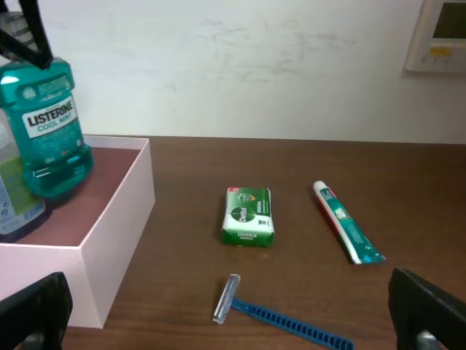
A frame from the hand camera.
If a marble started at the teal mouthwash bottle at pixel (31,90) and rolled straight toward the left edge of the photo, would it cross the photo's centre line?
Options: yes | no
no
Fill the blank with left or right so the sentence is incorrect for the camera view: 'The gripper is not to the ___ of the teal mouthwash bottle at pixel (31,90).'
Options: left | right
right
